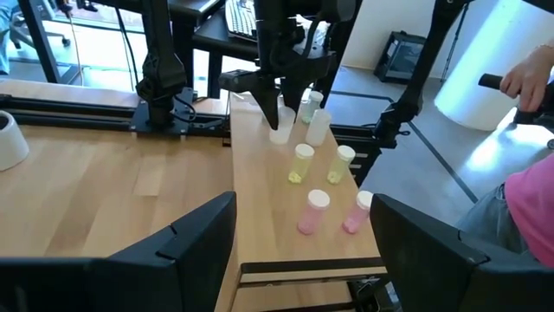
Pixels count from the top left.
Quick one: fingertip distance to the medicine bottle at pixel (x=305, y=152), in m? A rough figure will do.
0.28 metres
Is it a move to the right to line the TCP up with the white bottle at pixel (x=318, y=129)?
yes
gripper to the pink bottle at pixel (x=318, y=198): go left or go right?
right
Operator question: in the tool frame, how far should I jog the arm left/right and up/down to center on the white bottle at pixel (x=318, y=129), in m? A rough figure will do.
0.05 metres right, 0.06 metres down
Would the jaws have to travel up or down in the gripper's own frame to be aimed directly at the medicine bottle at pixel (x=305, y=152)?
down
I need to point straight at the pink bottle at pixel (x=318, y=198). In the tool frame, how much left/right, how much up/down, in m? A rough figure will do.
0.03 metres right, 0.10 metres down
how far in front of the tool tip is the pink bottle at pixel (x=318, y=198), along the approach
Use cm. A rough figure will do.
20 centimetres
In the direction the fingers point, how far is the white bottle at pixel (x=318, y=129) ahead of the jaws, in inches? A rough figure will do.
15 inches
